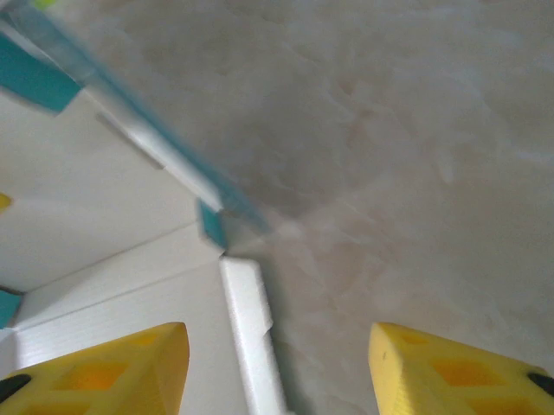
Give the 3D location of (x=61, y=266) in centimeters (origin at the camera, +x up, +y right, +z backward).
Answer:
(-3.9, -15.2, -23.8)

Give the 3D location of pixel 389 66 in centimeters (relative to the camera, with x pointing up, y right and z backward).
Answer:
(7.7, 5.9, -17.8)

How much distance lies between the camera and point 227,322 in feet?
0.63

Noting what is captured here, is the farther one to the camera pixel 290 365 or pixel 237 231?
pixel 237 231

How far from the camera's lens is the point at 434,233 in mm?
157

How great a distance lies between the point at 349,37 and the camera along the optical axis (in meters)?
0.19

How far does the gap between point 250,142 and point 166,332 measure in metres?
0.14

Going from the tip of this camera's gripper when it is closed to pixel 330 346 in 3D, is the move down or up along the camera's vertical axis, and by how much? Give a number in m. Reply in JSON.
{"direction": "down", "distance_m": 0.031}

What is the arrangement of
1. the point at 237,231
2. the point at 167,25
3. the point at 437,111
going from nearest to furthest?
the point at 437,111 < the point at 237,231 < the point at 167,25

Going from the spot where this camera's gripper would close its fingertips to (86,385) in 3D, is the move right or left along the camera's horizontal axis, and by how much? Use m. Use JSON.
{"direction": "left", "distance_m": 0.040}

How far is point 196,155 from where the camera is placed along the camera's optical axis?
0.22 m

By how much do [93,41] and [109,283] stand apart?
20.6 cm

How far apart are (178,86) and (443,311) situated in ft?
0.70

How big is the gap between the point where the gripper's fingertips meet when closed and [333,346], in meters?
0.08

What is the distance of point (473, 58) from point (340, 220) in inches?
3.97

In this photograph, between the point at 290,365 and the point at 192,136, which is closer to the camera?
the point at 290,365

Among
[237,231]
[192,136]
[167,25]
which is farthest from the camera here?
[167,25]

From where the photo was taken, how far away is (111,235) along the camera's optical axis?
0.706ft

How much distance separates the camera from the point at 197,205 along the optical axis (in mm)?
200

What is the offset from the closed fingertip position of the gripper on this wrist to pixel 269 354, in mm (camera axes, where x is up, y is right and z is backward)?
(-40, -5, -85)

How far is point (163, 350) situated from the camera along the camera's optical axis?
2.96 inches

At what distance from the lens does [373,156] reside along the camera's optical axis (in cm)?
17.4

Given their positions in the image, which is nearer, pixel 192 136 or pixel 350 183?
pixel 350 183

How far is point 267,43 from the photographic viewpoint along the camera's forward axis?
0.21m

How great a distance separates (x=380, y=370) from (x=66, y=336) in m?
0.24

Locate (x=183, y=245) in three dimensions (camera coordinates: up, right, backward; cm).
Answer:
(-2.1, -5.8, -21.3)

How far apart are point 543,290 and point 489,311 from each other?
0.071 feet
